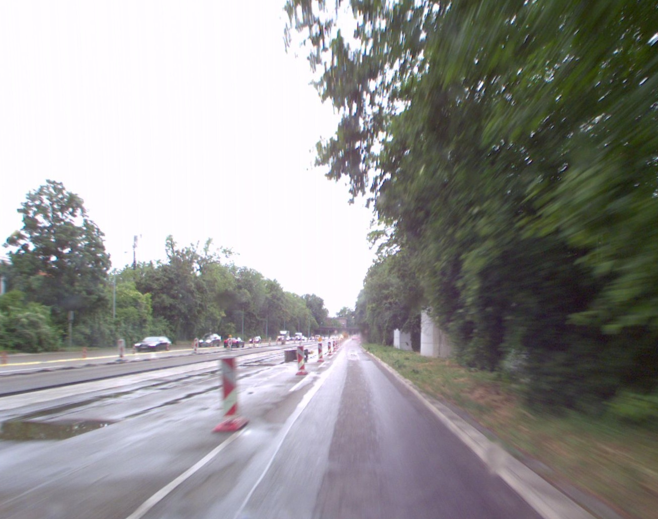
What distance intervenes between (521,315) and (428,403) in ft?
10.7

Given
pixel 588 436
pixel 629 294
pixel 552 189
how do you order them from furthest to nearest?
pixel 629 294 > pixel 588 436 > pixel 552 189

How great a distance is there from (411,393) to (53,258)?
44.2 metres

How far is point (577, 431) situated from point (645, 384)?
6.77 feet

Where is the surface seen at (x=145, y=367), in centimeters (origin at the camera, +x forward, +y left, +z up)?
(2359, 878, -519)

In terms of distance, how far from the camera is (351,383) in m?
15.9

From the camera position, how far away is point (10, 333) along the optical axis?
36.2m

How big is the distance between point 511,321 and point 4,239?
1839 inches

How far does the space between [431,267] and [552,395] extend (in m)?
3.73

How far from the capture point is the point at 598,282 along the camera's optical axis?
27.3 ft

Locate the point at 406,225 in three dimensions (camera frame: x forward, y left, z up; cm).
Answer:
(1156, -185, 74)

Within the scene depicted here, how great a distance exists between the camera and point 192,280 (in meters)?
65.0

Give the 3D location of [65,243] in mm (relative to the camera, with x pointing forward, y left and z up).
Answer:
(43267, 22095, 1094)

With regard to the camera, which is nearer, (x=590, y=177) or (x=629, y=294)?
(x=590, y=177)

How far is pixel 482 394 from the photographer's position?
10.7 m

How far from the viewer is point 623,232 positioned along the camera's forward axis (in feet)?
15.1

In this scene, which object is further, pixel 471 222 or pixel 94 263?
pixel 94 263

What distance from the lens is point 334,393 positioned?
42.9ft

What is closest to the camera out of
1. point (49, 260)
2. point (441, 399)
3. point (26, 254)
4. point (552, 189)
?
point (552, 189)

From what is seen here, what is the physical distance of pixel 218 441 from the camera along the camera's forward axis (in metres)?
7.82

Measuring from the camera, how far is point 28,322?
37073 mm

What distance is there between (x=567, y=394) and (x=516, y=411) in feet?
3.56

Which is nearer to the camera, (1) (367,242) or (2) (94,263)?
(1) (367,242)
